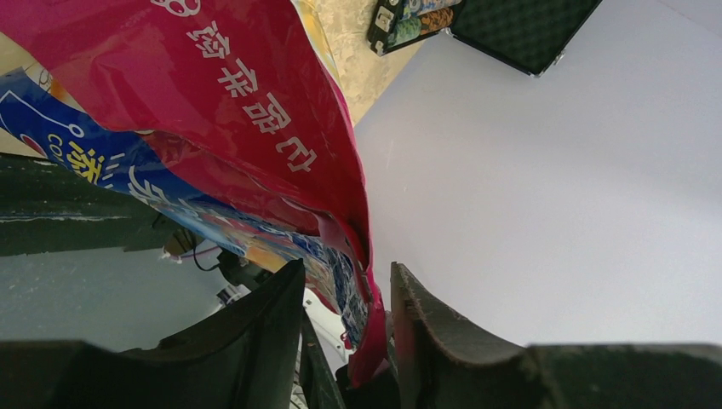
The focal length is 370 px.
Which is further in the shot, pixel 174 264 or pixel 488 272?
pixel 488 272

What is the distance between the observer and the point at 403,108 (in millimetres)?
797

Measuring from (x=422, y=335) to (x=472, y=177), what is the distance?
2.331 feet

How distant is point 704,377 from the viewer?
0.03 meters

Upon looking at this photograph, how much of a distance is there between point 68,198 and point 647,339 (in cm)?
90.0

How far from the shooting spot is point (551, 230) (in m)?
0.71

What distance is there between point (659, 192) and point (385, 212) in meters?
0.52

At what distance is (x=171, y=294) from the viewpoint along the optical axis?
673 mm

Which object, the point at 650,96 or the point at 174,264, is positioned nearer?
the point at 174,264

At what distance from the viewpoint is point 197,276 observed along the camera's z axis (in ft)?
2.30

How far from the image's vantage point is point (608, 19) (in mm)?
702

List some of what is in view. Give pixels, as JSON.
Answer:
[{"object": "bag", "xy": [238, 94]}]

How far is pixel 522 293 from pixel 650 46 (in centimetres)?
52.7

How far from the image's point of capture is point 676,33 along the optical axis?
0.67m

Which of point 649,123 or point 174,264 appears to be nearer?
point 174,264

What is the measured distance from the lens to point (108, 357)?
1.56 inches

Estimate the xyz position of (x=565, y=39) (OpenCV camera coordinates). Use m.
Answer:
(0.353, -0.298, 0.643)

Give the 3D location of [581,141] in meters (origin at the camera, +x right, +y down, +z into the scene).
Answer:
(0.417, -0.130, 0.705)
